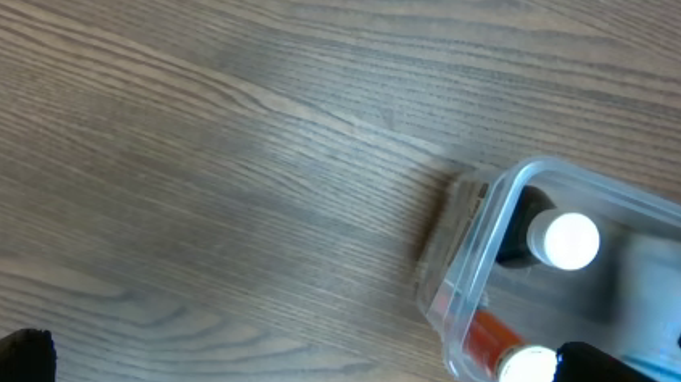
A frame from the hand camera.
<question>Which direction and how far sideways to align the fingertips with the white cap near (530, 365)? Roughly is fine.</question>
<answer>Right 0.11 metres.</answer>
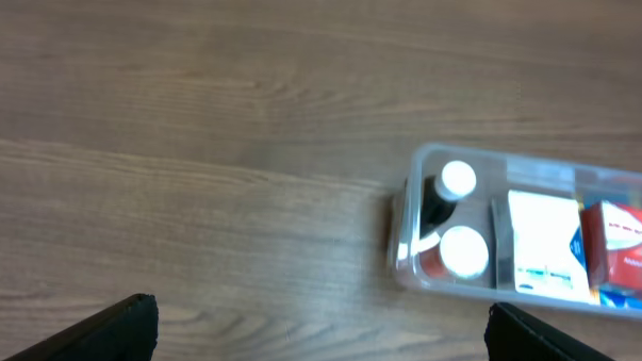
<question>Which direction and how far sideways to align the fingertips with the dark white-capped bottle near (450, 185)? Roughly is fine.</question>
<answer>Right 0.11 metres.</answer>
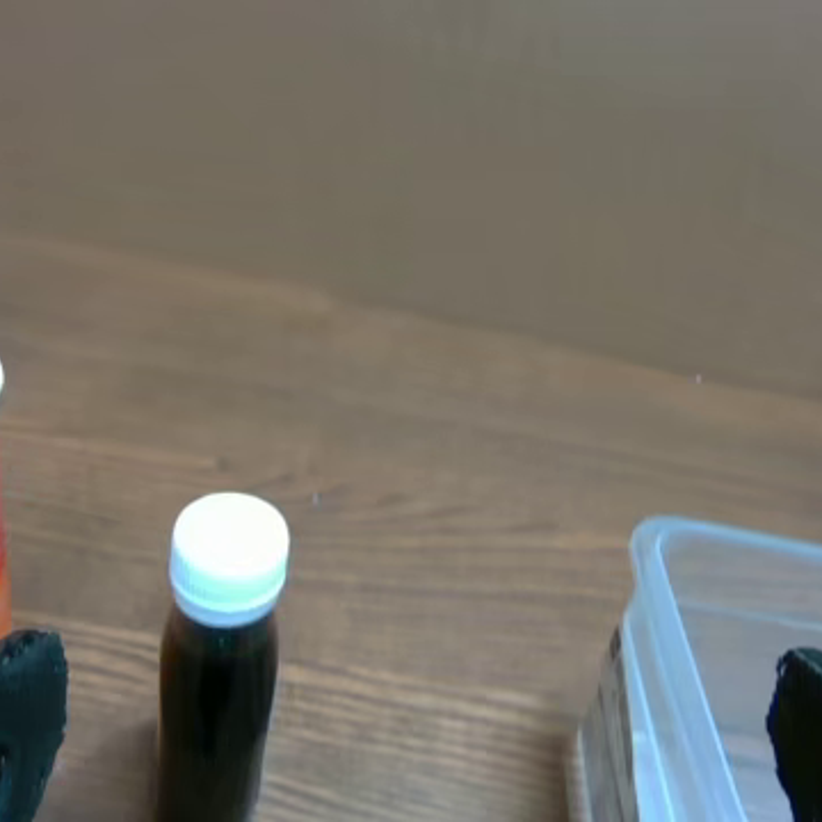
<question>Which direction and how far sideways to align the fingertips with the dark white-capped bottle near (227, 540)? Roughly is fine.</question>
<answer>Left 0.05 metres.</answer>
